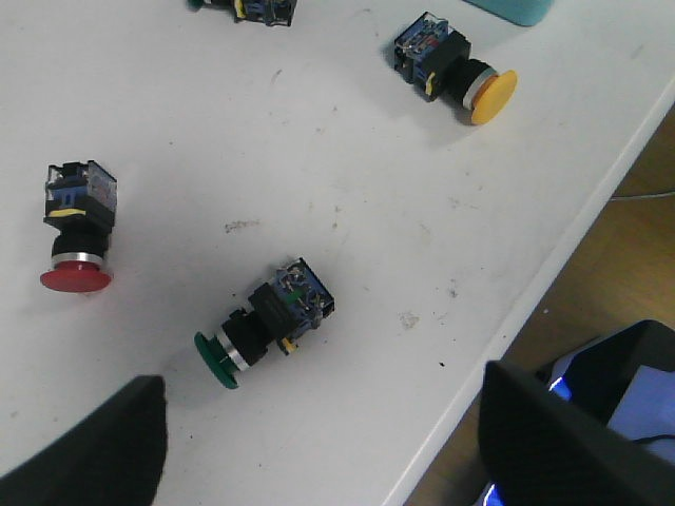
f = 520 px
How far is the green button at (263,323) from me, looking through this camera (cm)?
29 centimeters
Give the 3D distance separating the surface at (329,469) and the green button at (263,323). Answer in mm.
91 millimeters
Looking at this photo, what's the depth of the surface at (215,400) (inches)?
12 inches
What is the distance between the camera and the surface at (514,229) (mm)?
328 millimeters
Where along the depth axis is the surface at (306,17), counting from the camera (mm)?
388 millimeters
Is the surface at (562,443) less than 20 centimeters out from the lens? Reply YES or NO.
YES
